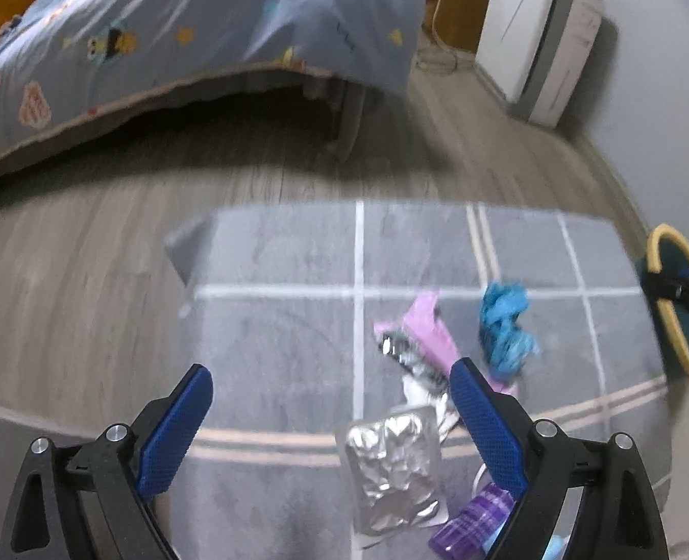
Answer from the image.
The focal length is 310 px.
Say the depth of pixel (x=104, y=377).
40.8 centimeters

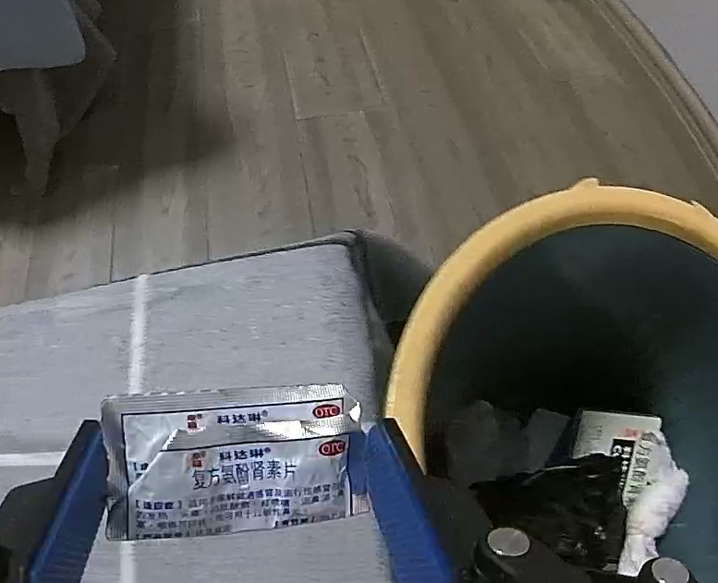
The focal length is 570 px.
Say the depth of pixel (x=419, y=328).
26.3 centimeters

